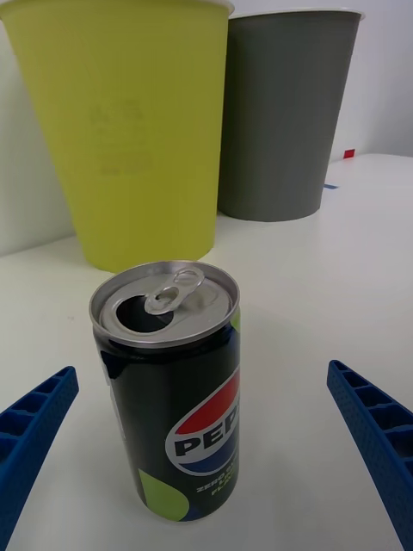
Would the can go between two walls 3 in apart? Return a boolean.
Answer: True
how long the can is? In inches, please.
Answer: 4.4 in.
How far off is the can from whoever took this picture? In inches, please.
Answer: 4.1 in.
